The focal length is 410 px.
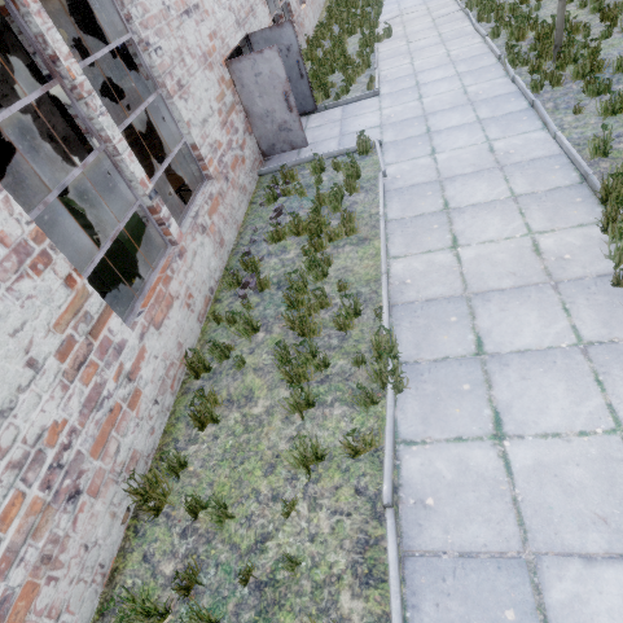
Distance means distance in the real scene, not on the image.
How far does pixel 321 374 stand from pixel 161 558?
99.4 inches

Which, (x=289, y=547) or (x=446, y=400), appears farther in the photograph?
(x=446, y=400)

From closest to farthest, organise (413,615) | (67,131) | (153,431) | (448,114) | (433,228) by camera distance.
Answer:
(413,615), (153,431), (433,228), (67,131), (448,114)

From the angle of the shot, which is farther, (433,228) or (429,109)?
(429,109)

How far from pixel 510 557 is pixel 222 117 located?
329 inches

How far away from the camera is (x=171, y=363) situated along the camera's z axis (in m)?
5.60

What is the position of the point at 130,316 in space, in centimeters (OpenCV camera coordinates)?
(-223, 6, 515)

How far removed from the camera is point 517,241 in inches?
225

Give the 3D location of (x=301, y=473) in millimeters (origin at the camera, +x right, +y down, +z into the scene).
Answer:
(-103, 1677, 4291)

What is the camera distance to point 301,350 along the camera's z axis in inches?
217

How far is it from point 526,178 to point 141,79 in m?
23.5

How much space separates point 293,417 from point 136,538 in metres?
2.03

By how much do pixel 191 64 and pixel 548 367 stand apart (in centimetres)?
738

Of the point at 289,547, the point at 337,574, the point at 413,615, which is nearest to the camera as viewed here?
the point at 413,615

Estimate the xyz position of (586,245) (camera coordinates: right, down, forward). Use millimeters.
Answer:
(3543, -852, 5291)

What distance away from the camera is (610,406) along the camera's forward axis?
3.83m

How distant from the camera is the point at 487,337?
477 centimetres

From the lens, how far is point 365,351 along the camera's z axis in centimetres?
516

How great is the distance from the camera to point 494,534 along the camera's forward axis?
134 inches

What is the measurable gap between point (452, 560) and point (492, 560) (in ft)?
1.02

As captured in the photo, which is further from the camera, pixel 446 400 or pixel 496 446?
pixel 446 400

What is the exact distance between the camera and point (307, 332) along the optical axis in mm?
5324

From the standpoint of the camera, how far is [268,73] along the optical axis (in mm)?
8850
